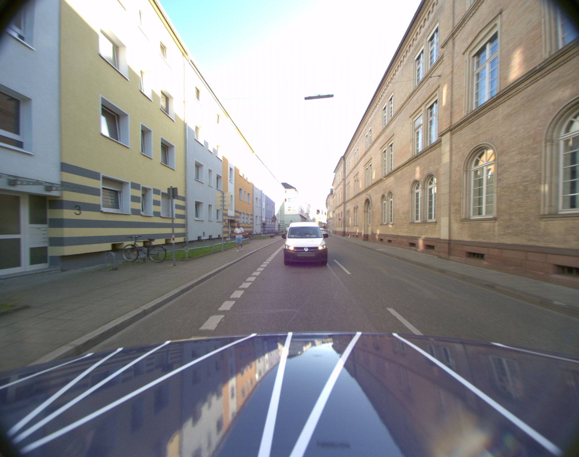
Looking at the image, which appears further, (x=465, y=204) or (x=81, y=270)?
(x=465, y=204)

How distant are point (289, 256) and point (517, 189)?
24.6 feet

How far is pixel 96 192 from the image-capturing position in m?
7.06

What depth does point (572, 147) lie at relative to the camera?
5.39m

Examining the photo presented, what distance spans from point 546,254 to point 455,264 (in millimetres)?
3239

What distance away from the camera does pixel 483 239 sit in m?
7.49

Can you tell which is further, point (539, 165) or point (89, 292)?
point (539, 165)

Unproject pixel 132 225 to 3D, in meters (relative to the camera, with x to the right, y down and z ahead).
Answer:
(-6.71, -0.24, 8.62)

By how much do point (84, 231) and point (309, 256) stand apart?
757cm

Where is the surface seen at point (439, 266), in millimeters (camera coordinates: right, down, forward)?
(6317, 1519, 8613)

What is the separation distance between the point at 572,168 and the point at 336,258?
26.9ft

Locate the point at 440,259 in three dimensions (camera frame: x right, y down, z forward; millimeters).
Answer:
(7036, 1365, 9553)

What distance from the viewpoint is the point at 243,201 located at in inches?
964

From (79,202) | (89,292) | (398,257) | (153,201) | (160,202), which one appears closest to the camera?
(89,292)

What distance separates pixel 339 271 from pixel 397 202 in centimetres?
1041

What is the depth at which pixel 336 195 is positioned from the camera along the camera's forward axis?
144ft

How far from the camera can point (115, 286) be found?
17.4 ft

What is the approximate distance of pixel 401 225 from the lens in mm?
14519

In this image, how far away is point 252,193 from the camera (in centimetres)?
2867

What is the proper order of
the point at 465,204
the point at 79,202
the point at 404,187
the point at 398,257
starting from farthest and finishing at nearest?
the point at 404,187 → the point at 398,257 → the point at 465,204 → the point at 79,202

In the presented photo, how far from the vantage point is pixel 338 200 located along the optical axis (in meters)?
42.1

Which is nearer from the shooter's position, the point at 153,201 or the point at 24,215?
the point at 24,215

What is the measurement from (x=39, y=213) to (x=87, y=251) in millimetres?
1577
